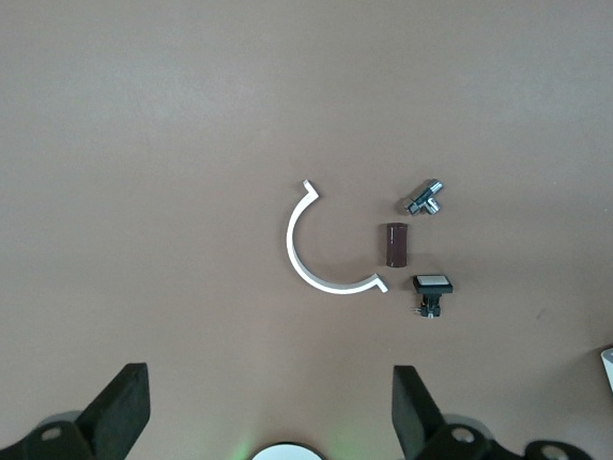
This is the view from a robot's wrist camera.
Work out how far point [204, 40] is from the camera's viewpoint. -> 0.563 meters
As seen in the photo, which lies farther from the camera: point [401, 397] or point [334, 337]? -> point [334, 337]
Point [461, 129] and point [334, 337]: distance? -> 0.361 meters
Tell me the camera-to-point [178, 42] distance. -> 0.564 meters
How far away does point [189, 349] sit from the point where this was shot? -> 0.663 meters
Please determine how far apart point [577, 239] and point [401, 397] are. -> 0.599 meters
